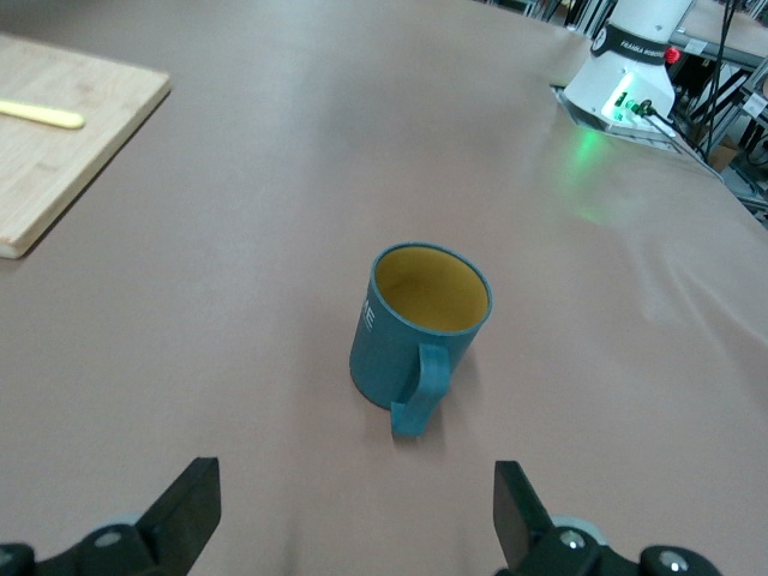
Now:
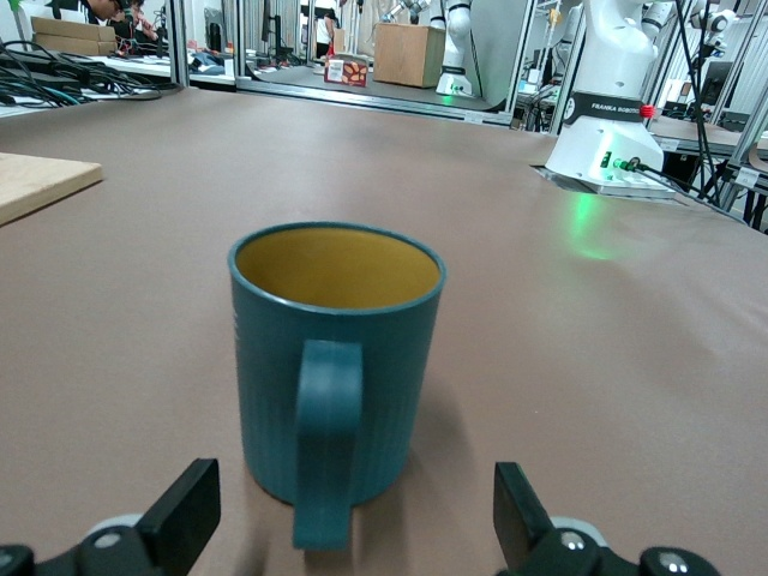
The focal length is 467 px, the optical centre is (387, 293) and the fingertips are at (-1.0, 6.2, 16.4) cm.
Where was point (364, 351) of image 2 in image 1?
[448, 351]
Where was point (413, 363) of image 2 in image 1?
[462, 351]
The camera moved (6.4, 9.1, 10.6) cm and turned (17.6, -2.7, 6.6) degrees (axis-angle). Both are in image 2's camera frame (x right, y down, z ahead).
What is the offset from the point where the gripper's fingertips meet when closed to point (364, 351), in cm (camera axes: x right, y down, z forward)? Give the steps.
In image 1: (448, 351)
Lens distortion: small
Corrected for the turn = (448, 351) rotated by (-17.6, 2.7, -6.6) degrees = (493, 499)
Parallax in y = 499 - 351 = 148 px
Pixels from centre = 499 - 293 = 206 px
Depth = (focal length * move down - pixels from centre * move ahead) / parallax = (467 * 9.1 - 206 * 10.6) / 148 = (4249.7 - 2183.6) / 148 = 2066.1 / 148 = 14.0 cm
Right of the camera = (x - centre x) * depth / focal length = (364 - 387) * 14.0 / 467 = -0.7 cm
Down from the camera = (y - centre y) * depth / focal length = (351 - 293) * 14.0 / 467 = 1.7 cm
From the fingertips = (right, down, depth) - fingertips = (-0.7, 1.7, 14.0) - (-1.0, 6.2, 16.4) = (0.3, -4.5, -2.4) cm
Between the fingers? no
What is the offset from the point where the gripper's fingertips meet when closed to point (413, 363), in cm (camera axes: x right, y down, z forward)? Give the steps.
In image 1: (462, 351)
Lens distortion: small
Corrected for the turn = (462, 351) rotated by (-17.6, 2.7, -6.6) degrees = (508, 497)
Parallax in y = 497 - 363 = 134 px
Pixels from centre = 497 - 293 = 204 px
Depth = (focal length * move down - pixels from centre * move ahead) / parallax = (467 * 9.1 - 204 * 10.6) / 134 = (4249.7 - 2162.4) / 134 = 2087.3 / 134 = 15.6 cm
Right of the camera = (x - centre x) * depth / focal length = (413 - 387) * 15.6 / 467 = 0.9 cm
Down from the camera = (y - centre y) * depth / focal length = (363 - 293) * 15.6 / 467 = 2.3 cm
From the fingertips = (right, down, depth) - fingertips = (0.9, 2.3, 15.6) - (-1.0, 6.2, 16.4) = (1.9, -3.9, -0.8) cm
Between the fingers? no
